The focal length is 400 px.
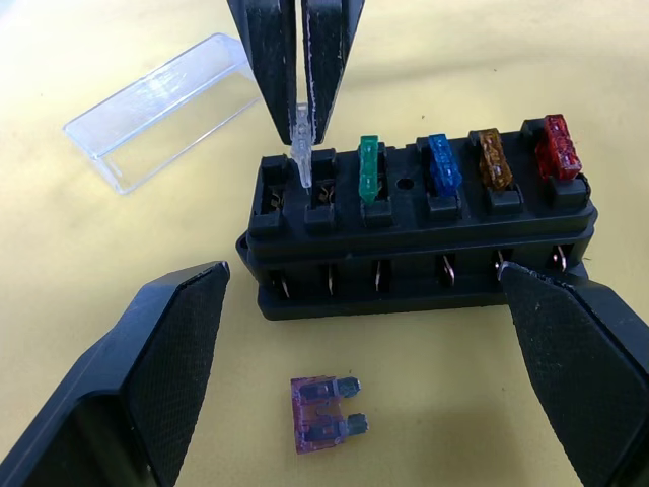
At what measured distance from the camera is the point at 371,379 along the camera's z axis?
0.363 ft

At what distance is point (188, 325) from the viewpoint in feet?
0.251

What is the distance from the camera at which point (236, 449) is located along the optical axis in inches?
4.12

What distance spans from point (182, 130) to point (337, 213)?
4.89 inches

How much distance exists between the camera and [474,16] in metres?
0.223

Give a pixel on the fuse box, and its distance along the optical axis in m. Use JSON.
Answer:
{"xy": [420, 238], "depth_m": 0.106}

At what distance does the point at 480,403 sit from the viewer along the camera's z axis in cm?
10.2

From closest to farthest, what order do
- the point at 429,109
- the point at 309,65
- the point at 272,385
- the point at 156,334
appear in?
the point at 156,334 < the point at 309,65 < the point at 272,385 < the point at 429,109

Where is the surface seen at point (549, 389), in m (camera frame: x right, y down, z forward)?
(0.045, 0.030, 0.080)

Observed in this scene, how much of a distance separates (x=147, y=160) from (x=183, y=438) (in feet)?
0.488

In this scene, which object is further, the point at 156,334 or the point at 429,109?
the point at 429,109

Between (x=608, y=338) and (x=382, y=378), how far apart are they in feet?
0.197

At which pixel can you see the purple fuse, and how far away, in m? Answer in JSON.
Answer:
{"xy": [326, 412], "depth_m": 0.104}

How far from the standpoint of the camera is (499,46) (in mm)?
201

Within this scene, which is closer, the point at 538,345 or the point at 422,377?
the point at 538,345

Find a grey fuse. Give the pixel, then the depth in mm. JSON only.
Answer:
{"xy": [299, 148], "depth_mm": 100}

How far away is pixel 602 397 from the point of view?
6.4cm

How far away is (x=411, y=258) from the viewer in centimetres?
10.9

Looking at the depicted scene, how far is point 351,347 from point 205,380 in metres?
0.046

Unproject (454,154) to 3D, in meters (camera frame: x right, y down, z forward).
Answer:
(0.038, -0.026, 0.119)
